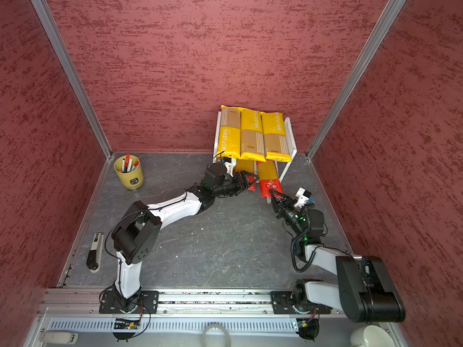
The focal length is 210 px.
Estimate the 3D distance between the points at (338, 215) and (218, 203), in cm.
58.8
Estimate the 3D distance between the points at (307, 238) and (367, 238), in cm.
35.8
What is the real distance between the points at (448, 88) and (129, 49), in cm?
102.1
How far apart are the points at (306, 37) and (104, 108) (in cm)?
93.2
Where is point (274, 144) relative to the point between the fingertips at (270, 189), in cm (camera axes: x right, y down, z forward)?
-0.8, -17.2, -6.1
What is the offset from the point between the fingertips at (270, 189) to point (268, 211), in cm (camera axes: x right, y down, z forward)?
4.4, 11.6, 15.7
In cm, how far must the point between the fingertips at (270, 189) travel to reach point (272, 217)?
20.3
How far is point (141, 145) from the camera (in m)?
1.23
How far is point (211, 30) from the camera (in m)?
0.77
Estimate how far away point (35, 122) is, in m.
0.71
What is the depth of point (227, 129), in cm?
81.8
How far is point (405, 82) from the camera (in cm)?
69.6
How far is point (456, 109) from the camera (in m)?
0.56
